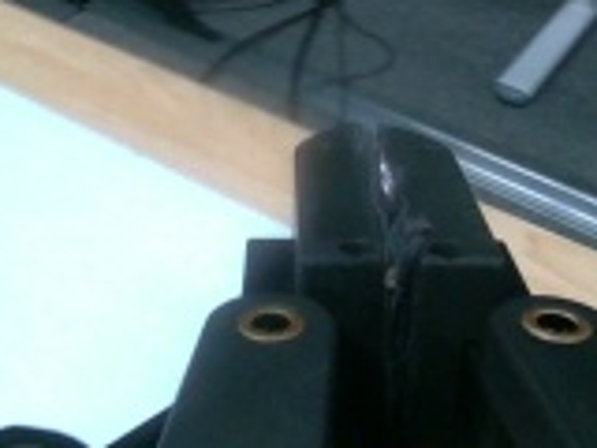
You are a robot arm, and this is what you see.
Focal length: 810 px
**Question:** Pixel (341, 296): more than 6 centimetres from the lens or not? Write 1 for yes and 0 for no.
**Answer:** 1

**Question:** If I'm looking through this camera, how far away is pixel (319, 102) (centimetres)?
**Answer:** roughly 151.8 centimetres

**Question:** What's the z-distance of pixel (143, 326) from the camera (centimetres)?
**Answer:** roughly 43.5 centimetres

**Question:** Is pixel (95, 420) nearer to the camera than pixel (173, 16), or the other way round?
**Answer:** pixel (95, 420)

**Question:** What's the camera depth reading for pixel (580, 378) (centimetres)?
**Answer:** roughly 6.7 centimetres

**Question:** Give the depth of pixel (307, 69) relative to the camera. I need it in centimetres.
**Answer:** roughly 158.9 centimetres

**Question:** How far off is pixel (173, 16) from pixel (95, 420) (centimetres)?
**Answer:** roughly 138.5 centimetres

